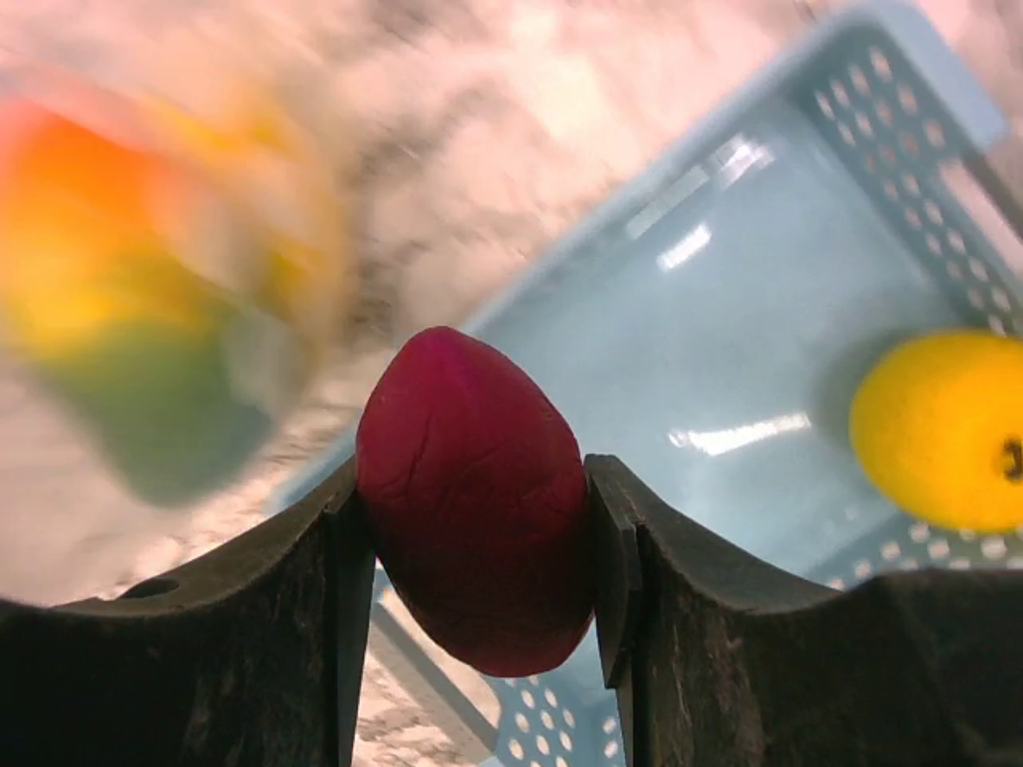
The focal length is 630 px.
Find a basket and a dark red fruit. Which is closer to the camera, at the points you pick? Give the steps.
Basket: pixel (768, 240), depth ≈ 28.8 cm
Dark red fruit: pixel (475, 497), depth ≈ 11.0 cm
Compare the depths: 11.0 < 28.8
Closer to the camera: dark red fruit
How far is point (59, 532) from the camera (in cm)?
37.2
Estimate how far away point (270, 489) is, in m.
0.348
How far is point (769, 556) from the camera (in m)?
0.317
